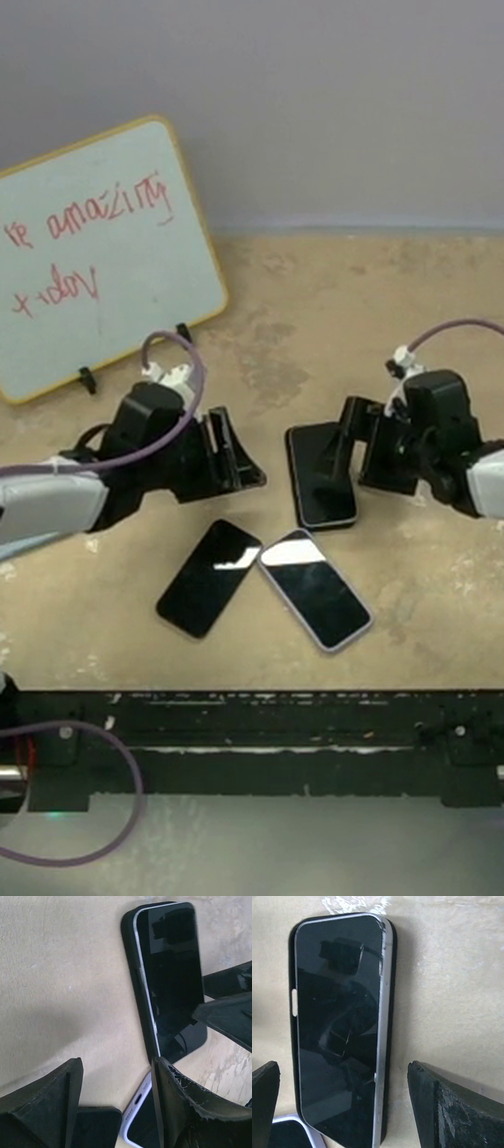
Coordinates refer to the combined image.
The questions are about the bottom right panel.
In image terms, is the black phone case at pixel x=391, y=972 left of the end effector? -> no
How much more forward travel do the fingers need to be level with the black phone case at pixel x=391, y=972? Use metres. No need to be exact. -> 0.03 metres along the approach axis.
